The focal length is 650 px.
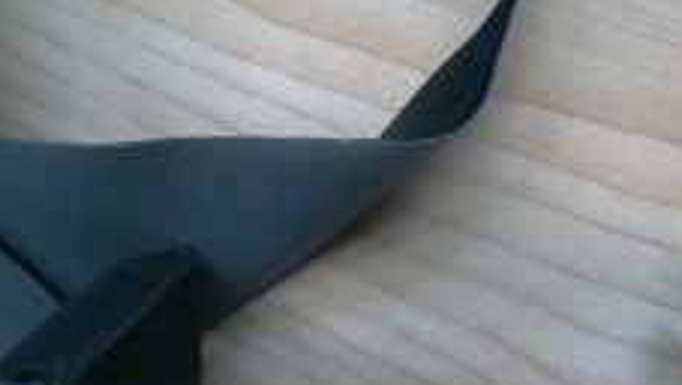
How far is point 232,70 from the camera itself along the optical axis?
13.9 cm

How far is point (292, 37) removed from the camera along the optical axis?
143mm

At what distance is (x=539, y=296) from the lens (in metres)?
0.107

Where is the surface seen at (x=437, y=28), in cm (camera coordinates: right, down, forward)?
(2.1, -3.5, 14.2)

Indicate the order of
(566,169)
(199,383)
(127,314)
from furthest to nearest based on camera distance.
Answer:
(566,169), (199,383), (127,314)

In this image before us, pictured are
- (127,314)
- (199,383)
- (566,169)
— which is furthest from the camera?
(566,169)

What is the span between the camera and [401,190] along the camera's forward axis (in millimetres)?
120

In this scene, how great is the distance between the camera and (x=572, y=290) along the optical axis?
0.352ft

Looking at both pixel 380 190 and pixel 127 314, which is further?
pixel 380 190

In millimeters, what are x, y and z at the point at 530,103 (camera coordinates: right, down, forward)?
(38, -17, 129)

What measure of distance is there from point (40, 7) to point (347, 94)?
0.236 ft

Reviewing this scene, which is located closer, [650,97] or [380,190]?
[380,190]

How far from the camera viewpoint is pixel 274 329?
0.108 m

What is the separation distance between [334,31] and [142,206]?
0.073 m

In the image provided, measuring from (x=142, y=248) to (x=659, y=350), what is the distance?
0.081 meters

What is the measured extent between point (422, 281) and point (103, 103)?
7.4 cm

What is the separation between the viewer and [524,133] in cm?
12.5

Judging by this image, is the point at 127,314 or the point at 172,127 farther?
the point at 172,127

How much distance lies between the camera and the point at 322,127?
0.129 meters

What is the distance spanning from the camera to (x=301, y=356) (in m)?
0.105

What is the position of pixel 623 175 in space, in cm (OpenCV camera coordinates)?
(5.3, -0.3, 11.9)
